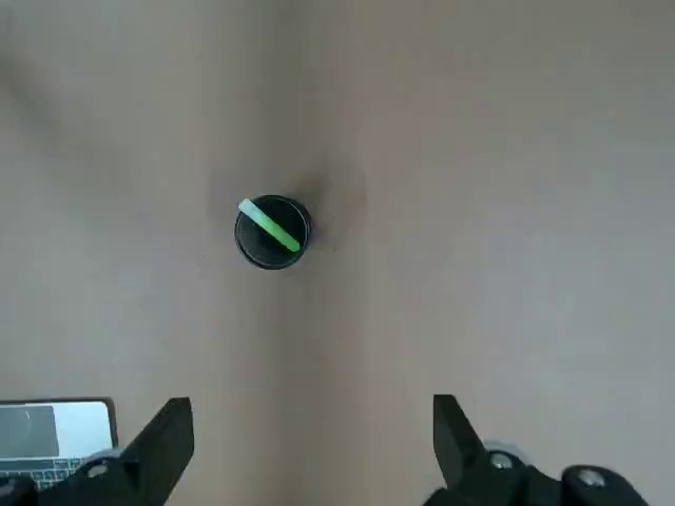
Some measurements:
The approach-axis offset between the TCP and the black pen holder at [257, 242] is 34.3 cm.
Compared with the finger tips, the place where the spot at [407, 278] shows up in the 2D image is higher.
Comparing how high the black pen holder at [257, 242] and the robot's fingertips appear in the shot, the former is higher.
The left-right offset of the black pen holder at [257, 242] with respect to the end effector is 9.1 cm left.
